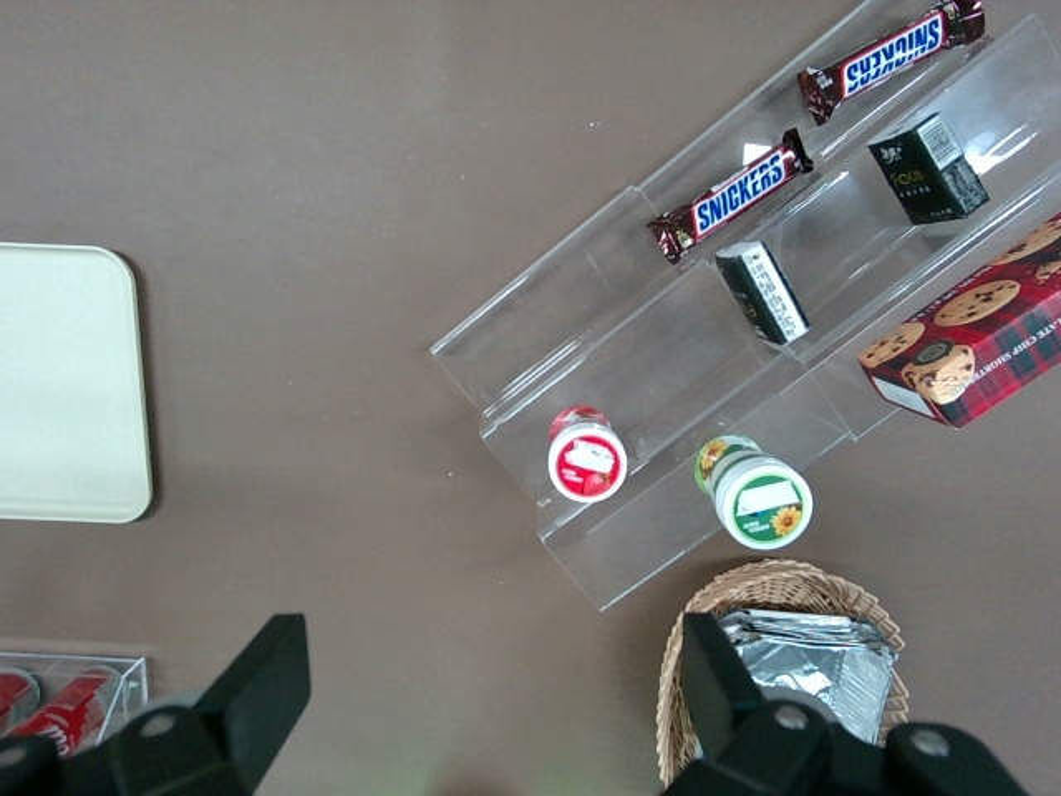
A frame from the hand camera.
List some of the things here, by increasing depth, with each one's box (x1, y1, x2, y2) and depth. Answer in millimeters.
1. white tub with green label: [695, 434, 812, 551]; 374 mm
2. white tub with red label: [549, 406, 628, 502]; 407 mm
3. chocolate candy bar: [716, 242, 809, 345]; 435 mm
4. chocolate candy bar: [648, 129, 814, 264]; 509 mm
5. silver foil packet: [719, 609, 897, 745]; 580 mm
6. clear plastic bin: [433, 0, 1061, 607]; 590 mm
7. wicker basket: [656, 559, 908, 784]; 621 mm

